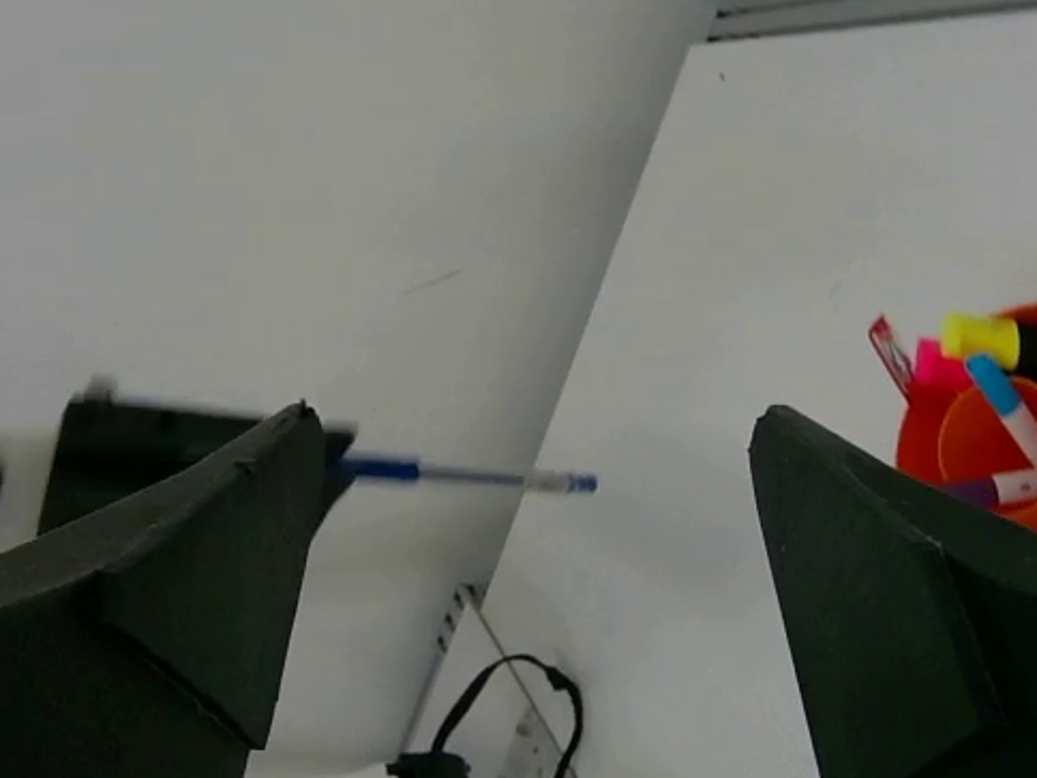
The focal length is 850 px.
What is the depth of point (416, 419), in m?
1.006
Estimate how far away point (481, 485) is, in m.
1.058
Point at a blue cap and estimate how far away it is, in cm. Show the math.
Pixel: (997, 389)
Edges: (974, 356), (1013, 410)
Apparent size = √((1013 - 974)² + (410 - 356)²) = 67 px
Actual size ≈ 3.1 cm
Distance = focal length · actual size / apparent size = 850 · 3.1 / 67 = 39.3 cm
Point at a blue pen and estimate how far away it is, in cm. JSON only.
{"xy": [363, 464], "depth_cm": 32.8}
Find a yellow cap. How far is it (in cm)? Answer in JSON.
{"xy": [969, 335], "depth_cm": 40.5}
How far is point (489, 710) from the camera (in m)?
0.897
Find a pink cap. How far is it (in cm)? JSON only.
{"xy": [935, 371], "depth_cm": 42.4}
